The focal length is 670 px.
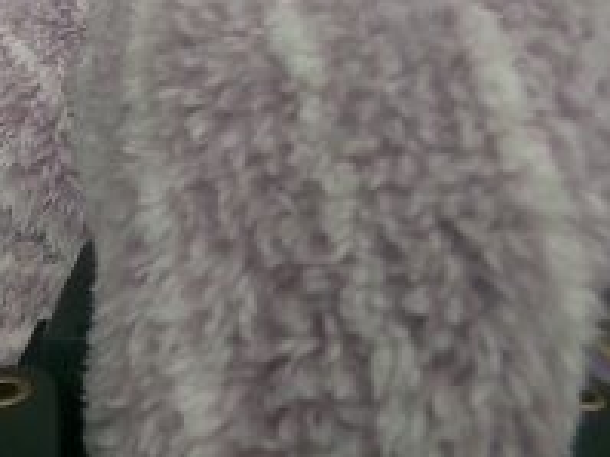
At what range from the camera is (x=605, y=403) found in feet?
0.259

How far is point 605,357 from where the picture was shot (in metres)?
0.131

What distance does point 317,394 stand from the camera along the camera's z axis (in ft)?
0.203

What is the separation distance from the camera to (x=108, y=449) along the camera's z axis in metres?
0.065

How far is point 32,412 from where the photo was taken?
2.57 inches

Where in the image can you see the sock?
(314, 277)
